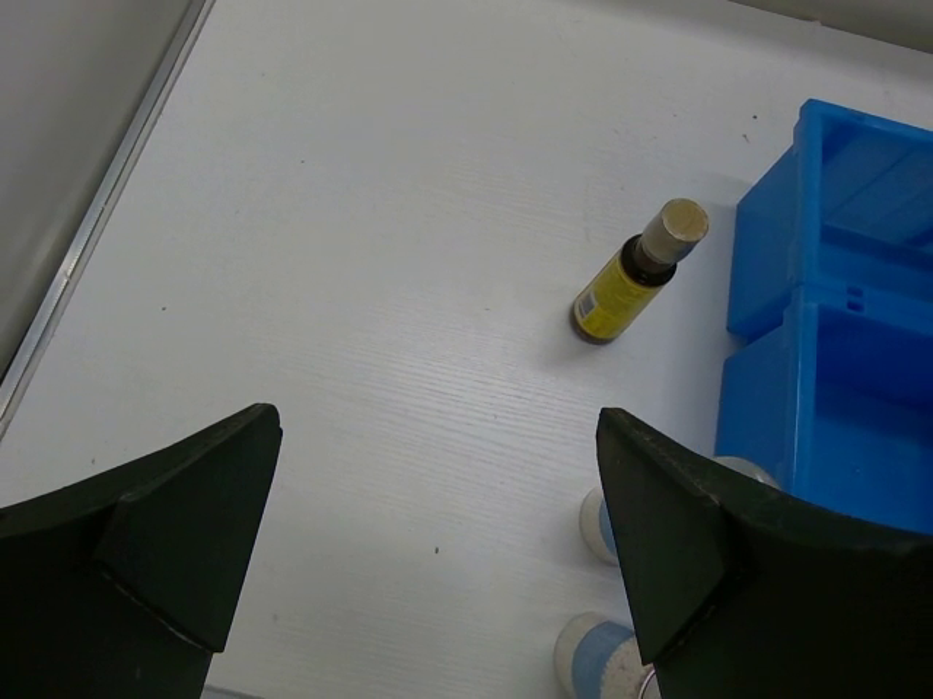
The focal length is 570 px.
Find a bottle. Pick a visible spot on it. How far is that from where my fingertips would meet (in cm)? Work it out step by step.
Where the fingertips would meet: at (434, 419), depth ≈ 14.9 cm
Bottle: at (633, 277), depth ≈ 35.5 cm
Ahead = object depth - fingertip depth = 35.5 - 14.9 = 20.6 cm
Right of the fingertips ≈ 11.6 cm
Down from the fingertips ≈ -6.5 cm
Straight-line distance = √(ahead² + right² + down²) = √(20.6² + 11.6² + (-6.5)²) = 24.5 cm
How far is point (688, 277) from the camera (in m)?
0.476
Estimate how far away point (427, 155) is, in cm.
48.7
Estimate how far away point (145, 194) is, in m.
0.451
